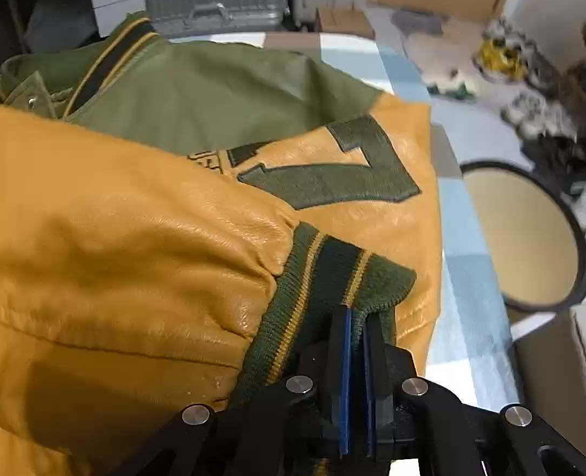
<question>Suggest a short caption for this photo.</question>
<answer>Gripper at a folded green and orange-yellow jacket</answer>
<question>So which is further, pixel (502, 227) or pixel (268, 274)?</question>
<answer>pixel (502, 227)</answer>
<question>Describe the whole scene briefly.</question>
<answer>A green and orange-yellow garment with striped ribbed trim lies on a surface with blue and white patches. Dark gripper parts with visible screws reach in from the bottom edge. The background is blurry, with a round, dark-rimmed object on the right and some small cluttered items beyond it.</answer>
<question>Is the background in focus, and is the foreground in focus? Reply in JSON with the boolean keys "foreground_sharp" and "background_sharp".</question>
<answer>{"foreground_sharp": true, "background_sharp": false}</answer>
